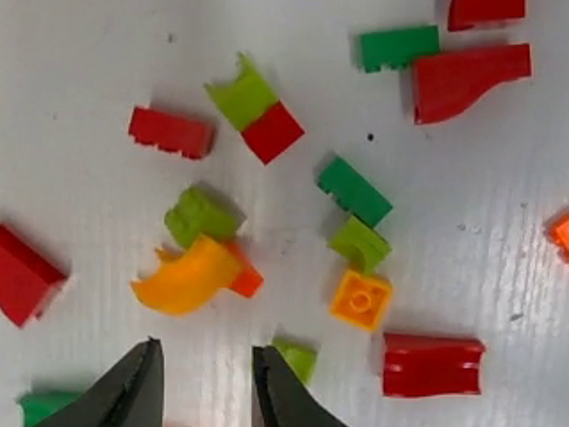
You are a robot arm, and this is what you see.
**If crop_x is updated from the orange curved lego located at (189, 277)'s center x to the lime-green brick located at (355, 242)'s center x, does the crop move toward the right or left?**
right

**For someone looking through this camera's viewfinder, is the orange curved lego located at (189, 277) on their left or right?**
left

